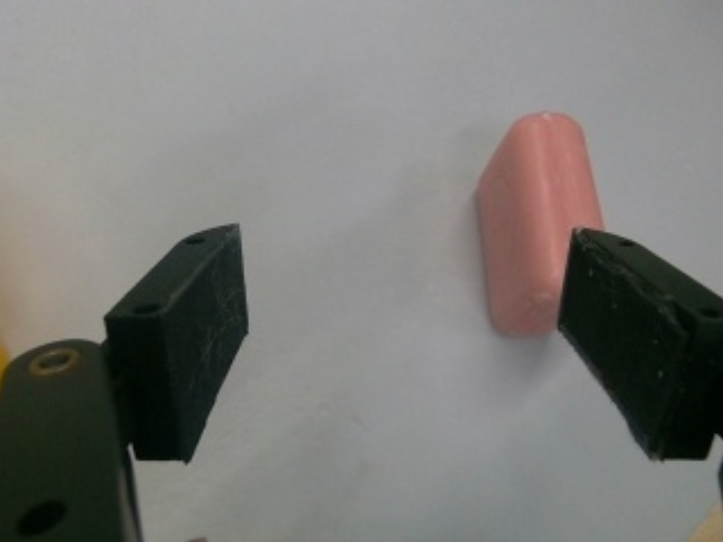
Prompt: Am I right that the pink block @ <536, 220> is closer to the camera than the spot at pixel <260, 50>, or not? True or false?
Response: True.

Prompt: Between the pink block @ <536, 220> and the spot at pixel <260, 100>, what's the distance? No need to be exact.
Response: Somewhere around 146 millimetres.

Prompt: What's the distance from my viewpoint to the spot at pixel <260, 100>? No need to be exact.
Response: 240 millimetres, roughly.

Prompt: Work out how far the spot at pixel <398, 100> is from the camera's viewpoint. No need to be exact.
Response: It's roughly 248 millimetres from the lens.

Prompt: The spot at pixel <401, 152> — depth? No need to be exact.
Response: Approximately 236 millimetres.

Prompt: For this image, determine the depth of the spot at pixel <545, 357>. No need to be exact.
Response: Its depth is about 202 millimetres.

